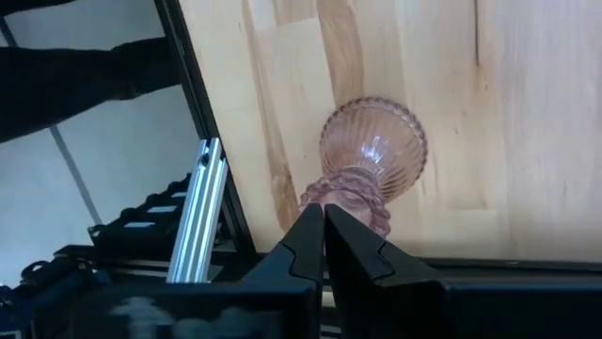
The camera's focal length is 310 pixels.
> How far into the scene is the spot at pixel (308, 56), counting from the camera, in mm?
192 millimetres.
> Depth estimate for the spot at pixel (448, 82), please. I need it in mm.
170 millimetres.
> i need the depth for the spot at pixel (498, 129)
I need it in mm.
169 millimetres.
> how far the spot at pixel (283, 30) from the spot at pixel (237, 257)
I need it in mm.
186 millimetres.
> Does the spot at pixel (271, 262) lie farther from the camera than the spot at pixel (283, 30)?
No.
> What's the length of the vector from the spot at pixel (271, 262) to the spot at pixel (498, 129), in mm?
162 millimetres.
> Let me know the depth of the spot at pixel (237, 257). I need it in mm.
266 millimetres.
